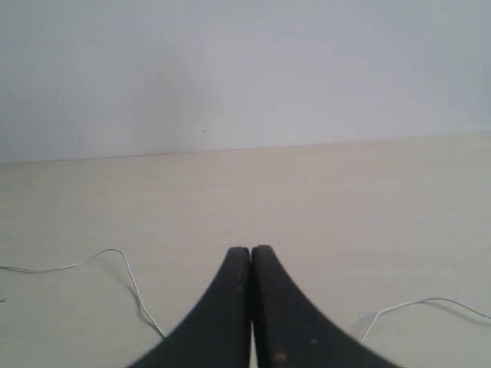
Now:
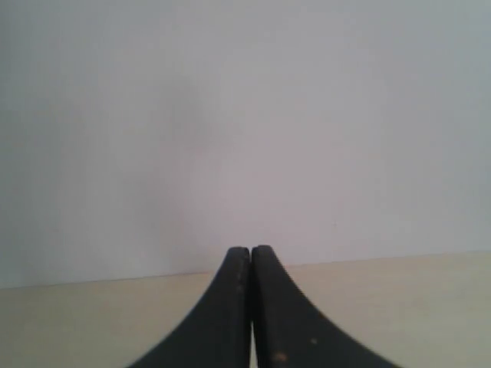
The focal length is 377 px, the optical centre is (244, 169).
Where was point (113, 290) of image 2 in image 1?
[86, 167]
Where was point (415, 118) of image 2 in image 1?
out of view
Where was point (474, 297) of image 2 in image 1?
[445, 169]
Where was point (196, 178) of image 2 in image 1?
[174, 47]
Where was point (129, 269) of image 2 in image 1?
[103, 149]
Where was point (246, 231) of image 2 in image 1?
[224, 111]
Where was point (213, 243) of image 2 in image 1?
[190, 123]
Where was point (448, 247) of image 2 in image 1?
[424, 133]
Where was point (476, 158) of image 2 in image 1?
[461, 34]
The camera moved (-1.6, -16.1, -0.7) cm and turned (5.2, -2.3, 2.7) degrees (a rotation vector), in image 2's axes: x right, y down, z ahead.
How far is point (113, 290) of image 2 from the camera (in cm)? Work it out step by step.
In image 1: (86, 167)
Lens distortion: small
Without the rotation = (86, 167) rotated by (-5.2, 2.3, -2.7) degrees = (104, 208)
Shift in y = 208 - 290 = -82 px
Pixels from centre = 208 - 169 = 39 px
Depth = (focal length * move down - pixels from centre * move ahead) / shift = (377 * (-16.1) - 39 * (-0.7)) / (-82) = (-6069.7 - (-27.3)) / (-82) = -6042.4 / (-82) = 73.7 cm
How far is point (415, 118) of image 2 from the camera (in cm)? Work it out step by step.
In image 1: out of view, so can't triangulate
Depth ~ 61.4 cm
